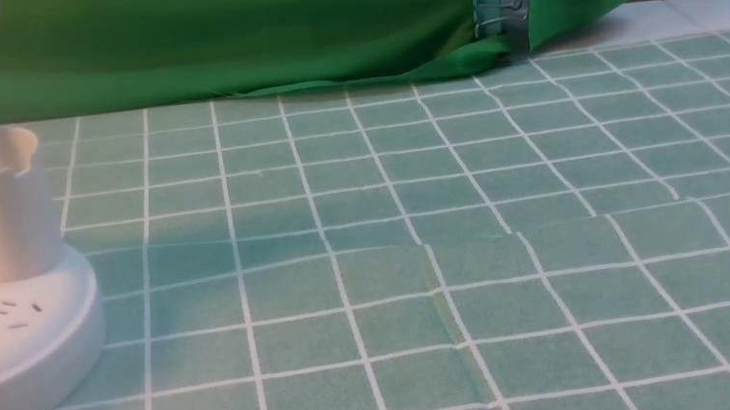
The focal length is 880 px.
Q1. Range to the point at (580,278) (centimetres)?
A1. 43.2 centimetres

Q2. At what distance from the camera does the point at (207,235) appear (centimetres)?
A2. 48.0 centimetres

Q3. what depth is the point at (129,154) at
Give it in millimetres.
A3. 569 millimetres

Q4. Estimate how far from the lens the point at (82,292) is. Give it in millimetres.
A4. 387 millimetres

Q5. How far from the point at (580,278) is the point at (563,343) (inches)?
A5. 2.0 inches

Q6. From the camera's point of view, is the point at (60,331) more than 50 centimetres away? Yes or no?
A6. no

